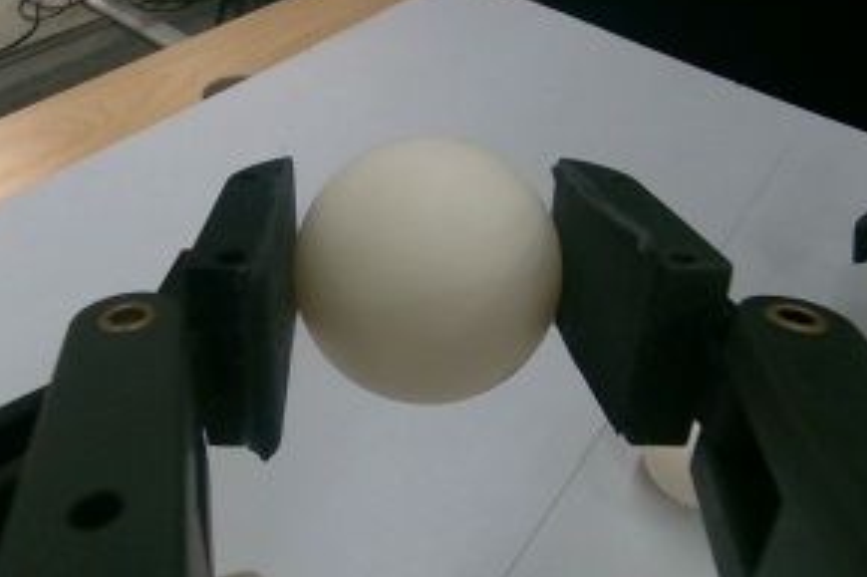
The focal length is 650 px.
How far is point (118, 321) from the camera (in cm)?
7.7
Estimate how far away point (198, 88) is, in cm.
46.9
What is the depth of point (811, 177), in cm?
40.5
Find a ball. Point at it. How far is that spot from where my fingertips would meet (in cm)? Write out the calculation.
Where the fingertips would meet: pixel (410, 241), depth: about 10.8 cm
Ball: pixel (429, 264), depth: about 9.6 cm
Forward = object depth - fingertip depth = 9.6 - 10.8 = -1.2 cm
Right of the fingertips: about 0.2 cm
Down from the fingertips: about 0.4 cm
Distance = sqrt(forward^2 + right^2 + down^2) = sqrt((-1.2)^2 + 0.2^2 + 0.4^2) = 1.3 cm
